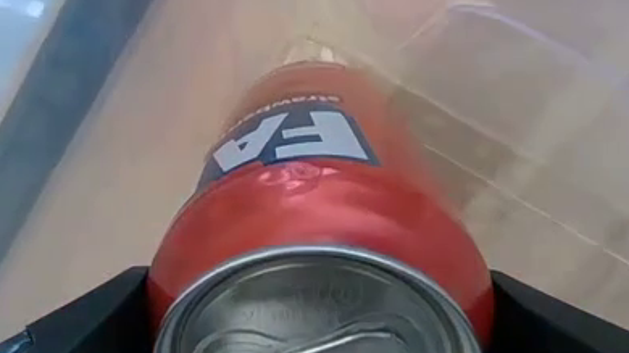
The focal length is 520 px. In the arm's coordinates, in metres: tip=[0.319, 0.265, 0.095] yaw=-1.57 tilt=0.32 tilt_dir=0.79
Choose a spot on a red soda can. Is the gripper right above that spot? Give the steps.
Red soda can: at (323, 232)
Where the gripper would land: (294, 296)
Error right in the image ≈ 0.008 m
Error up in the image ≈ 0.019 m
Image right, in the arm's axes = (cos(yaw), sin(yaw)) = (cos(-1.57), sin(-1.57)) = (0.001, -1.000)
Image up, in the arm's axes = (-sin(yaw), cos(yaw)) = (1.000, 0.001)
Move = error right * image right + error up * image up = 0.008 * (0.001, -1.000) + 0.019 * (1.000, 0.001) = (0.019, -0.008) m
Goal = tip + move = (0.319, 0.265) + (0.019, -0.008) = (0.338, 0.257) m
Distance to move = sqrt(0.019^2 + (-0.008)^2) = 0.021 m
Lined up (within 0.02 m)? 0.021 >= 0.02, so no
